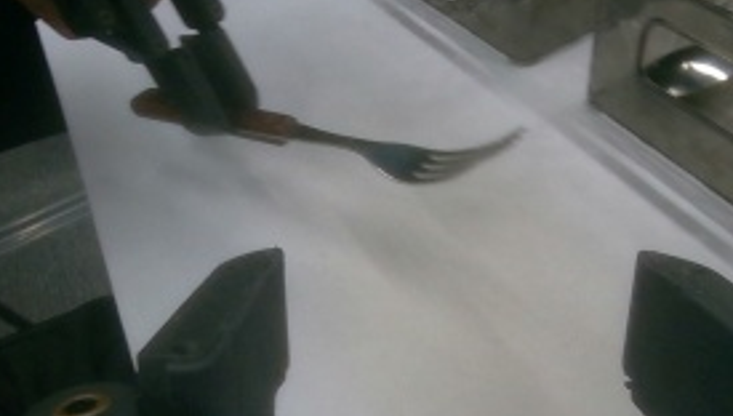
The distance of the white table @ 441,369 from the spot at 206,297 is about 142 mm.
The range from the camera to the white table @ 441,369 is 208 mm.
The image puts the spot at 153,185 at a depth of 310 mm.
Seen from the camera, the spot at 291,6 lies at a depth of 423 mm.
